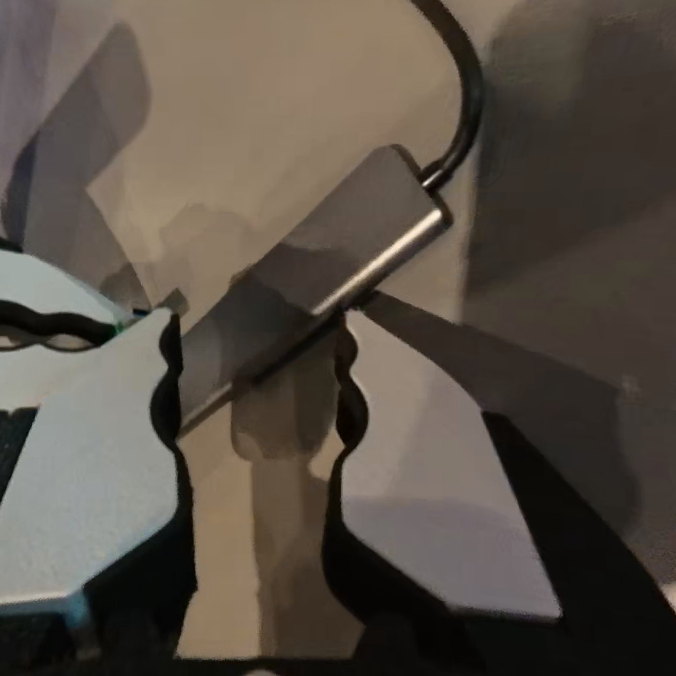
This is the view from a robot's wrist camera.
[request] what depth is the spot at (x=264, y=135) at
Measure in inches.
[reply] about 6.5 inches
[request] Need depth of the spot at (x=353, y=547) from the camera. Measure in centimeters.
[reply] about 7.0 centimeters
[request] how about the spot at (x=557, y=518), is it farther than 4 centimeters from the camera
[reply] yes
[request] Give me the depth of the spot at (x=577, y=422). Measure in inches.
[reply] about 4.8 inches
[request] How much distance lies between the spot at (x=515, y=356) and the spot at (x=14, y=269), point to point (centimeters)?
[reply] about 16.1 centimeters
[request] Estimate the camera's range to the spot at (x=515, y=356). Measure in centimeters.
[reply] about 12.7 centimeters
